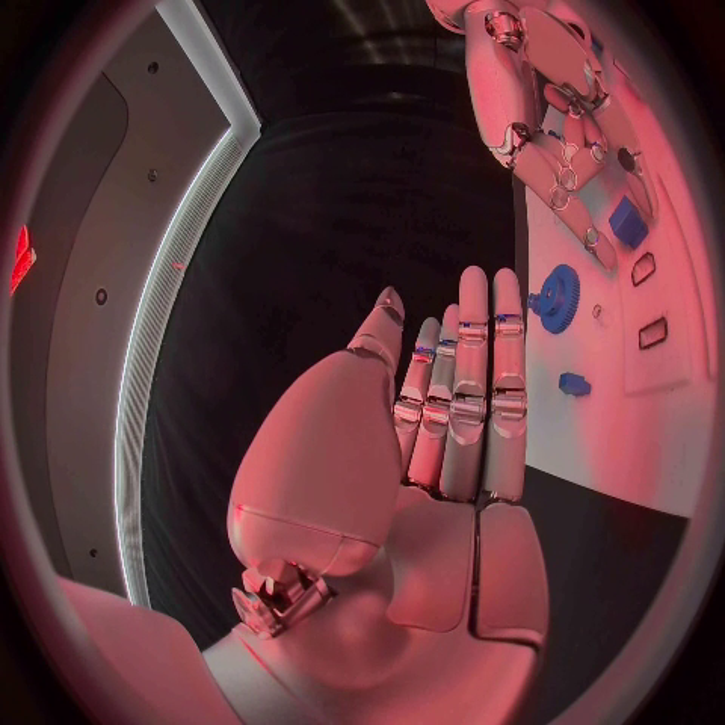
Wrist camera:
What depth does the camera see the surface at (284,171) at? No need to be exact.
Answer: 832 millimetres.
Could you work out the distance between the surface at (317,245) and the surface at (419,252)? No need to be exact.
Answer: 365 millimetres.
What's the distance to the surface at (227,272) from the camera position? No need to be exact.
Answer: 791 millimetres.
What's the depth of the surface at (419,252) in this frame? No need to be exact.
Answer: 626 millimetres.
